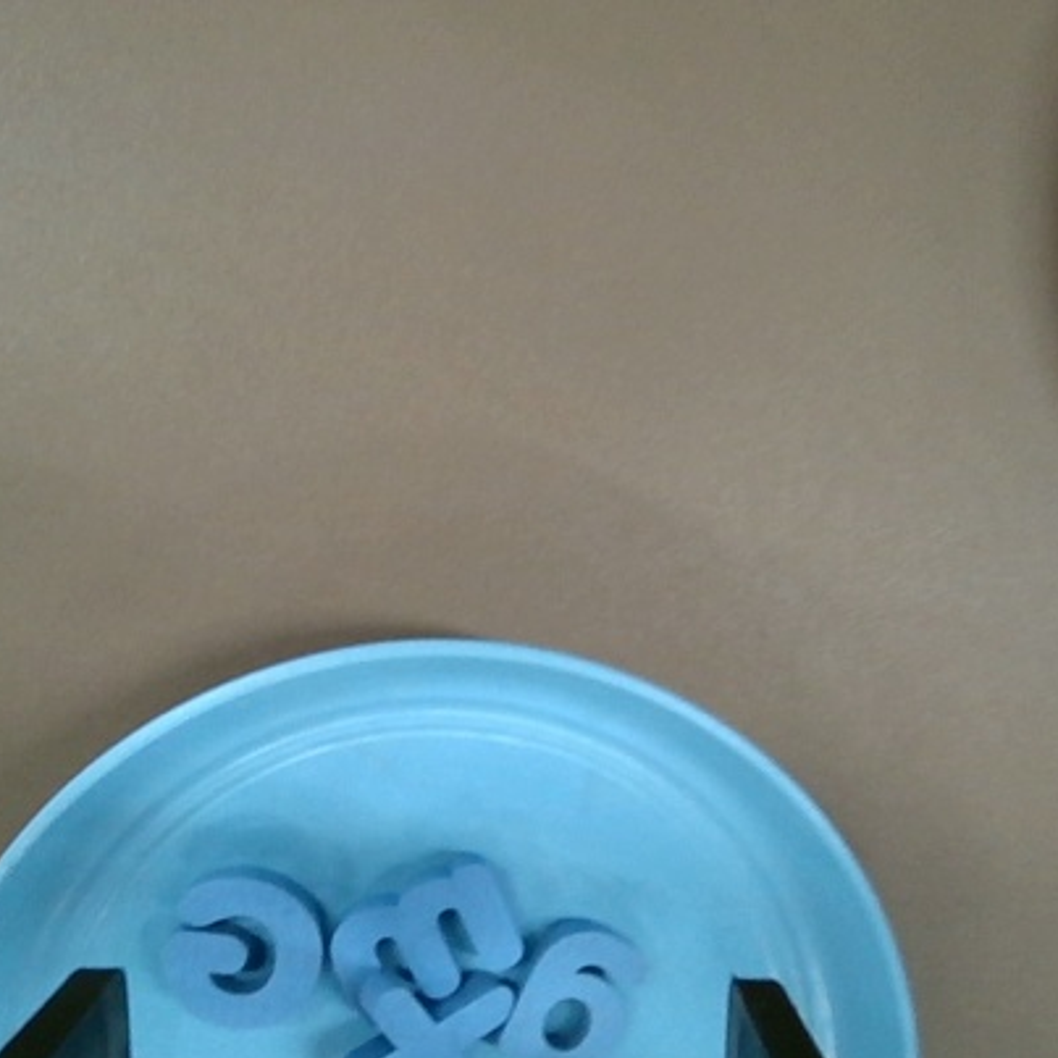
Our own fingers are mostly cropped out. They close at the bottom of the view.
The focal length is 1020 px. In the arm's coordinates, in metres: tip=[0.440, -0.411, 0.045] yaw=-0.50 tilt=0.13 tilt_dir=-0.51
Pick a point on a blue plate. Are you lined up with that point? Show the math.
Blue plate: pixel (337, 767)
Spot straight below the gripper: (417, 936)
Error right in the picture: about -0.015 m
Error up in the picture: about 0.034 m
Picture right, in the arm's axes = (cos(yaw), sin(yaw)) = (cos(-0.50), sin(-0.50)) = (0.878, -0.479)
Picture up, in the arm's axes = (-sin(yaw), cos(yaw)) = (0.479, 0.878)
Move = error right * picture right + error up * picture up = -0.015 * (0.878, -0.479) + 0.034 * (0.479, 0.878) = (0.003, 0.037) m
New position = tip + move = (0.440, -0.411) + (0.003, 0.037) = (0.443, -0.374) m
Distance to move = sqrt(0.003^2 + 0.037^2) = 0.037 m
Lined up (within 0.02 m)? 0.037 >= 0.02, so no
